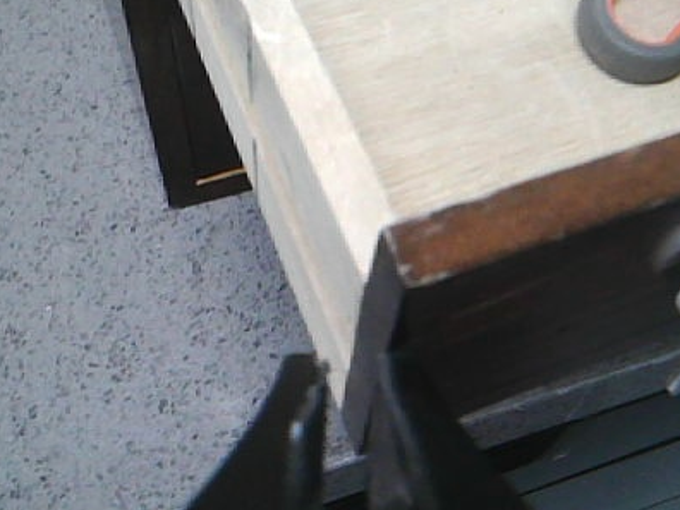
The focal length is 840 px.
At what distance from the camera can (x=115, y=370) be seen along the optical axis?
11.85 inches

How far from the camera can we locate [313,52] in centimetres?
14.1

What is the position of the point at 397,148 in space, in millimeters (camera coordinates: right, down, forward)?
(14, -26, 202)

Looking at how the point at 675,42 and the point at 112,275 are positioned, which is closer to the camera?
the point at 675,42

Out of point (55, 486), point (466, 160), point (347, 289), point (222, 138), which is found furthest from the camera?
point (222, 138)

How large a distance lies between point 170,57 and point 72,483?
13.9 cm

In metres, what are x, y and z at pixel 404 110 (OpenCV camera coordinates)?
(0.016, -0.036, 0.207)

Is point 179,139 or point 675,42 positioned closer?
point 675,42

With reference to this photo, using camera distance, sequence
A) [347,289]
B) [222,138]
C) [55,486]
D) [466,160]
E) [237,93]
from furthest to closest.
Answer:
[222,138] → [55,486] → [466,160] → [237,93] → [347,289]

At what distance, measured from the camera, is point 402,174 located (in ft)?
0.653

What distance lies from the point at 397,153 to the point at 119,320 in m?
0.151

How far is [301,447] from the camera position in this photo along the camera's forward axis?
89mm

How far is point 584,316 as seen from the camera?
0.141 m

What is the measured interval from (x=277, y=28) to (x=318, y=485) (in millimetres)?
86

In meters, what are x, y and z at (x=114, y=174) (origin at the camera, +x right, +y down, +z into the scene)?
(-0.091, -0.033, 0.343)

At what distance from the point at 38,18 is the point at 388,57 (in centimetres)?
23.8

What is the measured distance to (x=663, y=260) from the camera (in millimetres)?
133

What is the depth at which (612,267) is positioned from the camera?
0.126 metres

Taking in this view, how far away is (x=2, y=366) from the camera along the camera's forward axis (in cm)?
30.0

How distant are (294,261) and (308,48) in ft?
0.143

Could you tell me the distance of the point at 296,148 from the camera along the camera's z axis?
0.138 meters
